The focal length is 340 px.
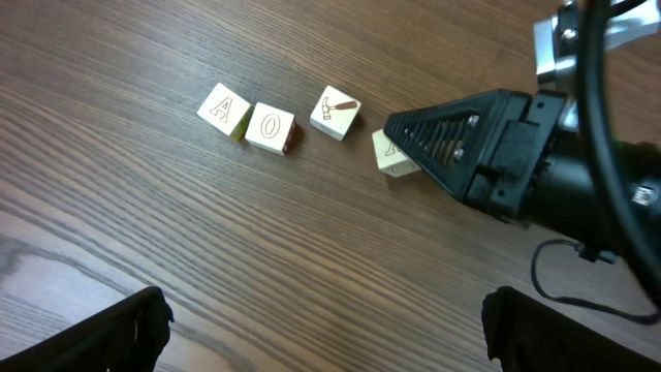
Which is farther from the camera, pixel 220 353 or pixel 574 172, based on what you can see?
pixel 220 353

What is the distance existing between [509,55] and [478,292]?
0.214 meters

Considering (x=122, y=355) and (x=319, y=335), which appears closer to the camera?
(x=122, y=355)

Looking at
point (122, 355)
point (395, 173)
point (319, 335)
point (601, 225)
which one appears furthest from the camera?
point (319, 335)

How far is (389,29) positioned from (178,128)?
0.662 ft

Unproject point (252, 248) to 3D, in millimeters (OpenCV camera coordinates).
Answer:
(-66, 52, 283)

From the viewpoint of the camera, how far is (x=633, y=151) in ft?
0.496

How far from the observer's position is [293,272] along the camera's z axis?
28.5 cm

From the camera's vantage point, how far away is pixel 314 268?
28.6cm

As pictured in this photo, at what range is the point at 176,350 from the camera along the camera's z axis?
279 millimetres

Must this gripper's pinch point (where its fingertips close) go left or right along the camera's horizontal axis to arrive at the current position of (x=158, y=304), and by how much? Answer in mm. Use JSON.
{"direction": "left", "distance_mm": 47}

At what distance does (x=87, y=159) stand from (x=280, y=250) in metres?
0.178

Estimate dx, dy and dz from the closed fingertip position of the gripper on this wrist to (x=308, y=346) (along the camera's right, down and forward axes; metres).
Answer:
(-0.018, 0.102, 0.189)

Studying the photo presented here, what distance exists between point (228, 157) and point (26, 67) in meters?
0.183

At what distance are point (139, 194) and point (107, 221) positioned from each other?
0.114 ft

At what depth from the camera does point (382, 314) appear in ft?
0.943

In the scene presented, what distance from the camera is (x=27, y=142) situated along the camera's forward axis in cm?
27.5

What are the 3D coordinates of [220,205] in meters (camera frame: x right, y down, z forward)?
(-0.093, 0.015, 0.283)

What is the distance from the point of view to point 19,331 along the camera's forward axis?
0.898 ft

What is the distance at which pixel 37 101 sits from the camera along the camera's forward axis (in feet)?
0.906

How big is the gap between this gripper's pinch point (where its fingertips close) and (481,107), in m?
0.141

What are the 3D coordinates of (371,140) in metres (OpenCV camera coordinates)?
(0.035, -0.041, 0.290)

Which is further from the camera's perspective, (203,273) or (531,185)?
(203,273)

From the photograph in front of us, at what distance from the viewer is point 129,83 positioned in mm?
280

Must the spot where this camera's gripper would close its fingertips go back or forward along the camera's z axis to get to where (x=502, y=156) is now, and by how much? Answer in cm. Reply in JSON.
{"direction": "forward", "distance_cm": 7.0}

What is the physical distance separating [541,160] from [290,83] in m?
0.200

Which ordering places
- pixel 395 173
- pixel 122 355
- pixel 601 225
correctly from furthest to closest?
pixel 395 173 → pixel 601 225 → pixel 122 355
